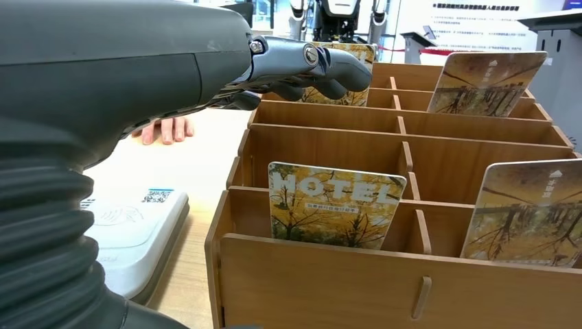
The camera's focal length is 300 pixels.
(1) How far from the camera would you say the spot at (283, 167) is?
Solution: Approximately 12.4 cm.
